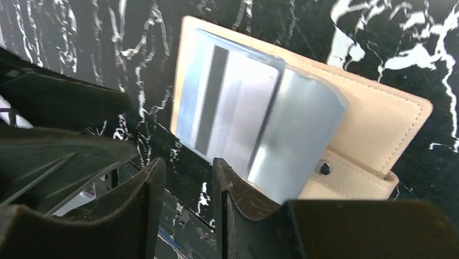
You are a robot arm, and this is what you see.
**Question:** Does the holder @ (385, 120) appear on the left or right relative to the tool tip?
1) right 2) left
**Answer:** 1)

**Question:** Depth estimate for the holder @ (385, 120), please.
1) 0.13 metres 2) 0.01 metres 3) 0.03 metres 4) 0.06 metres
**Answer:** 1)

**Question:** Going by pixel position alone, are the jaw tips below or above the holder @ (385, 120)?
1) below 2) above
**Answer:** 1)

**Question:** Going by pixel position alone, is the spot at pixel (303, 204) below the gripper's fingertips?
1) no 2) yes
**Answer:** 2)

